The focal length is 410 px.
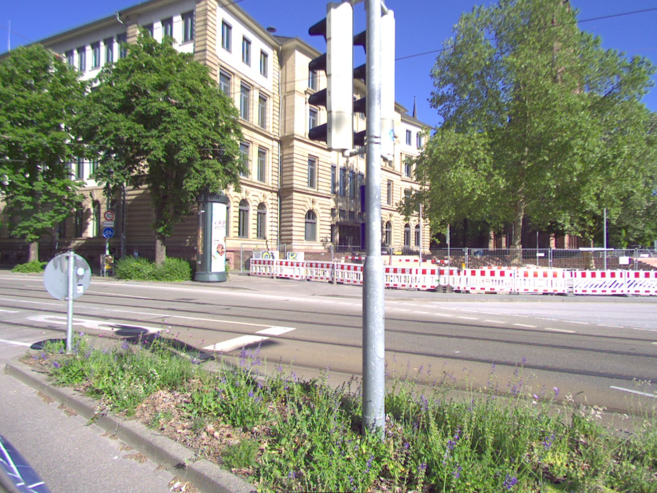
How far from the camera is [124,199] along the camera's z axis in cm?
3056

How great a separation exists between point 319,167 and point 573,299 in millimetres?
26644

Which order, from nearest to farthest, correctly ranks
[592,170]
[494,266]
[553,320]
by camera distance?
[553,320]
[592,170]
[494,266]

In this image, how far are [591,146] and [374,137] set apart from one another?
28.1m

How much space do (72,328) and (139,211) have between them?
24.7 metres

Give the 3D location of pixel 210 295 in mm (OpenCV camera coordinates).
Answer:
(-4475, 1776, 15435)

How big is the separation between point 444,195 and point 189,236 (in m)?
18.1

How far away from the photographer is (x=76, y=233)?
35.0 m

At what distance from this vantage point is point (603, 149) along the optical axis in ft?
89.1

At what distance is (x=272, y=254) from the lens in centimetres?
2880

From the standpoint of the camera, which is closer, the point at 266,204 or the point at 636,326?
the point at 636,326

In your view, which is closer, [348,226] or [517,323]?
[517,323]

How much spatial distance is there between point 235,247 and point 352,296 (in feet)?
59.4

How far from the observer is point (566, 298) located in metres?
15.7

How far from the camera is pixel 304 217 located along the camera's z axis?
36.5 meters

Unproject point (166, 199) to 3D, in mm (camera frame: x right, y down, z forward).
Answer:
(-8871, -2483, 22404)

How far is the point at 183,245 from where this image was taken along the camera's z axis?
28.6 m

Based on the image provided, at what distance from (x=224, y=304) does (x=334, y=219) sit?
2975cm

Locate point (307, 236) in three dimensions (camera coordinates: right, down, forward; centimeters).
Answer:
(-196, -87, 3747)

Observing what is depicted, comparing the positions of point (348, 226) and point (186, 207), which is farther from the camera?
point (348, 226)

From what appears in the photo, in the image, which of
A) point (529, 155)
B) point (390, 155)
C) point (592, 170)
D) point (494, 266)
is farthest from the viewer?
point (494, 266)

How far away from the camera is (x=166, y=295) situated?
1501cm

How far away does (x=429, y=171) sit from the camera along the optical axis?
101ft
